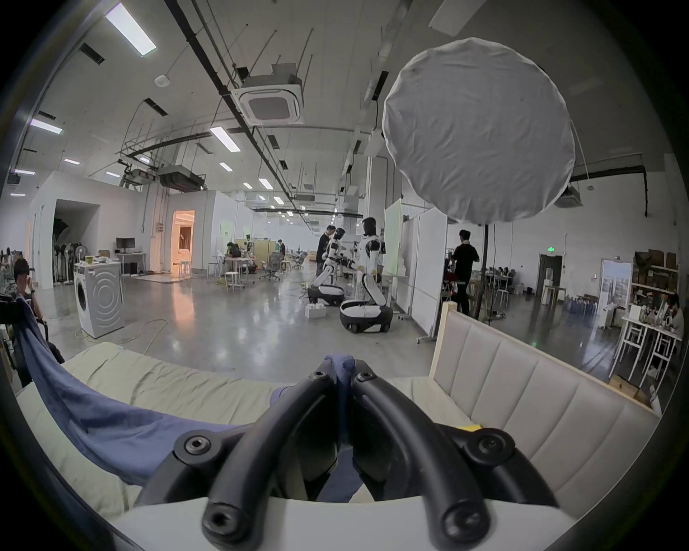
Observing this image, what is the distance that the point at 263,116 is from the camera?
2490 mm

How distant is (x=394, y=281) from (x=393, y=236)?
974 mm

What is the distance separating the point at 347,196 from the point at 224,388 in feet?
23.389

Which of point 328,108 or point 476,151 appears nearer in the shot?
point 476,151

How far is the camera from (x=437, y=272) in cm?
239.3

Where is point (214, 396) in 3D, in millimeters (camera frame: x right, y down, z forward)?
(-508, 472, 599)

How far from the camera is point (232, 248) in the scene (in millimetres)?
5414

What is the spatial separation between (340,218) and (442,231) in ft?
17.056

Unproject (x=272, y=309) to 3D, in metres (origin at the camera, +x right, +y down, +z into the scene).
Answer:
(-1.279, 0.592, 3.435)

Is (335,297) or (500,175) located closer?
(500,175)

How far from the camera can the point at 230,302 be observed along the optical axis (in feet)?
11.592

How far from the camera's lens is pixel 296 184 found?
738.4cm

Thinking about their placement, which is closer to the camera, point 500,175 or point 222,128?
point 500,175

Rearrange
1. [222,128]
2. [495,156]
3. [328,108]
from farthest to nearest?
[328,108] > [222,128] > [495,156]

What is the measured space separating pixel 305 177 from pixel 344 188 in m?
1.611

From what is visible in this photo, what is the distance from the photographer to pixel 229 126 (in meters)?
3.364

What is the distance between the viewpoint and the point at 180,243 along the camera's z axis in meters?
5.555

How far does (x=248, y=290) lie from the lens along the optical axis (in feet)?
15.240

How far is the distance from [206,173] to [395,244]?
697.8 centimetres

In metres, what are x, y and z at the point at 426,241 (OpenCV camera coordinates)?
(1.196, -0.511, 2.818)

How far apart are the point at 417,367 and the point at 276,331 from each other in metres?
1.770

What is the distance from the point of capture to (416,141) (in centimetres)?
69.6

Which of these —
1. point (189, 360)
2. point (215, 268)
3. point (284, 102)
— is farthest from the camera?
point (215, 268)
